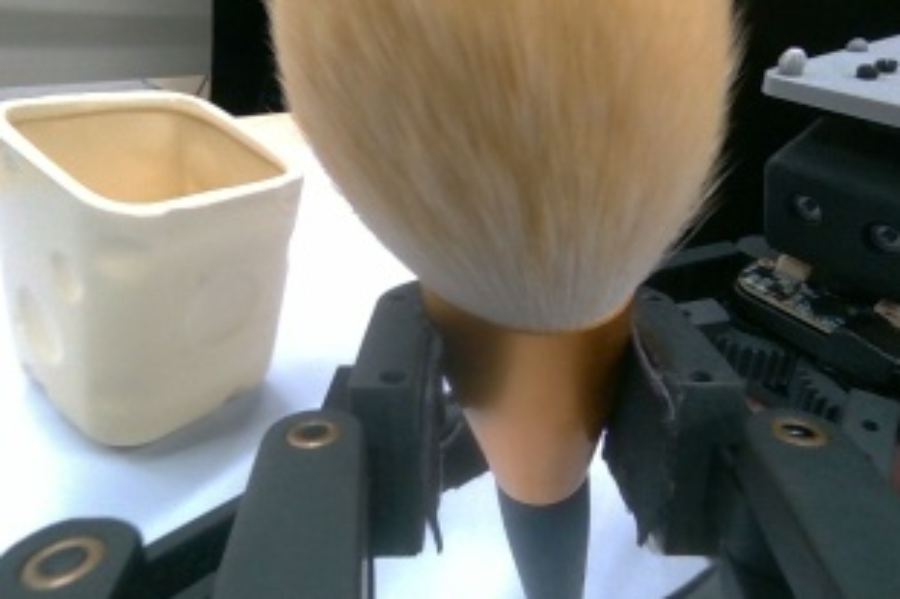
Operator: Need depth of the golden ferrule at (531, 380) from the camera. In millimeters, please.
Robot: 86 mm
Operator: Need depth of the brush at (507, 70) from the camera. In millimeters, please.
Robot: 57 mm
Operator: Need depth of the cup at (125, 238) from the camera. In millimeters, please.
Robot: 183 mm
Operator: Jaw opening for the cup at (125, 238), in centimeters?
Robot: 9.8 cm
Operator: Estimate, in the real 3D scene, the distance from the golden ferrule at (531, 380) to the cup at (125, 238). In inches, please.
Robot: 5.8 in
